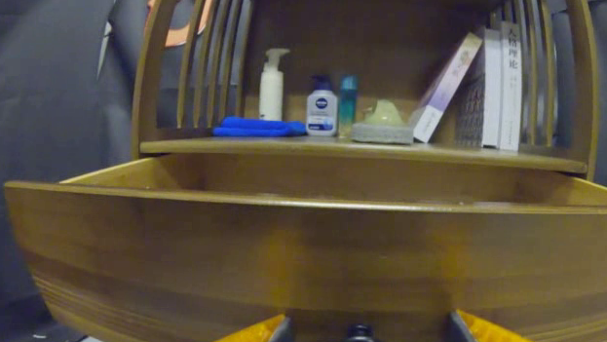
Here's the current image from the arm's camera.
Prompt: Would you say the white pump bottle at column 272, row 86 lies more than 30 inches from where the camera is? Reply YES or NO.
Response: NO

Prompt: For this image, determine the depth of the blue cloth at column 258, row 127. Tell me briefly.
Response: Roughly 20.4 inches.

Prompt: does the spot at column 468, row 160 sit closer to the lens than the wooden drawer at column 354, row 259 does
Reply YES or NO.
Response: NO

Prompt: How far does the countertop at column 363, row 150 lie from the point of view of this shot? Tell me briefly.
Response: 11.6 inches, roughly.

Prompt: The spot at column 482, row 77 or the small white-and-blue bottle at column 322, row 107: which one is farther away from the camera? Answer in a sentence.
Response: The small white-and-blue bottle at column 322, row 107 sits farther back.

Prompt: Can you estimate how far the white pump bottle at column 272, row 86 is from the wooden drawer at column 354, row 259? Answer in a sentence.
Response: That's roughly 19.8 inches.

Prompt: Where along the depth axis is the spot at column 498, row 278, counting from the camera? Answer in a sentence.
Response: Its depth is about 4.5 inches.

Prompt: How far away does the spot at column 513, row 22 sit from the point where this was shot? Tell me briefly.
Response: Somewhere near 15.8 inches.

